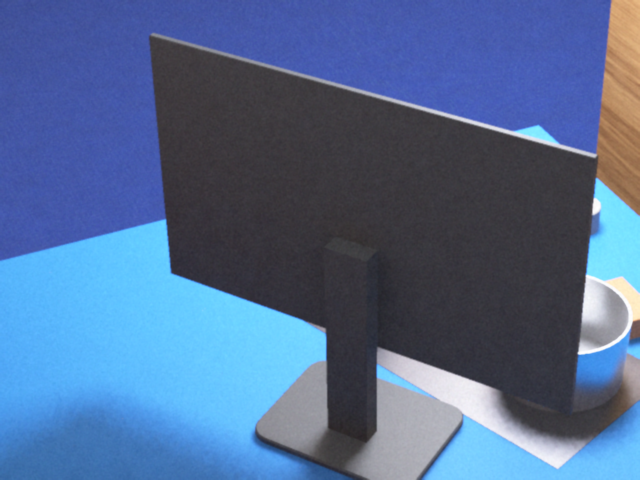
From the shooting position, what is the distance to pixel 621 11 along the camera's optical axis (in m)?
2.39

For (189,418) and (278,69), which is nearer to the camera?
(278,69)

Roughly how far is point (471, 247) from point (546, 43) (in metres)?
2.60

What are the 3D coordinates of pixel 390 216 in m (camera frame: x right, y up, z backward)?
(0.077, 0.026, -1.674)

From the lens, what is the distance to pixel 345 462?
5.966ft

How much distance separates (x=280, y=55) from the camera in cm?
411.4

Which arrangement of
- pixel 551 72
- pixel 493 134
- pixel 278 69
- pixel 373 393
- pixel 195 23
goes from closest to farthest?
1. pixel 493 134
2. pixel 278 69
3. pixel 373 393
4. pixel 551 72
5. pixel 195 23

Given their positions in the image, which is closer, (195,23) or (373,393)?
(373,393)

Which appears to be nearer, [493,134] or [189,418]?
[493,134]

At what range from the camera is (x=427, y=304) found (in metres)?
1.71

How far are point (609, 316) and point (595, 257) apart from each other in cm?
21.2

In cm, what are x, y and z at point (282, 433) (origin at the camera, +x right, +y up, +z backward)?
(-4.6, -23.6, -186.2)

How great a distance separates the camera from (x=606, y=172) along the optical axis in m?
2.56

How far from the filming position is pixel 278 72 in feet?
5.42

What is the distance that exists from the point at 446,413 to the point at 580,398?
0.546 feet

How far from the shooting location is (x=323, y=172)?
169.3 cm

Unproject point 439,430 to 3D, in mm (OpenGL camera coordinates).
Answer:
(145, -232, -1861)

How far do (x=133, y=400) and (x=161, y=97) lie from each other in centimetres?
40.7

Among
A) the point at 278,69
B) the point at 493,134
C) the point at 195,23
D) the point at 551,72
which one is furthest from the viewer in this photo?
the point at 195,23

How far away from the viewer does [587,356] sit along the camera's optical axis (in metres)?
1.85

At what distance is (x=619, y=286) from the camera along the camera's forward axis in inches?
81.00

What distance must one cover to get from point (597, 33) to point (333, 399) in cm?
257.7

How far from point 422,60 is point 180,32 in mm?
685
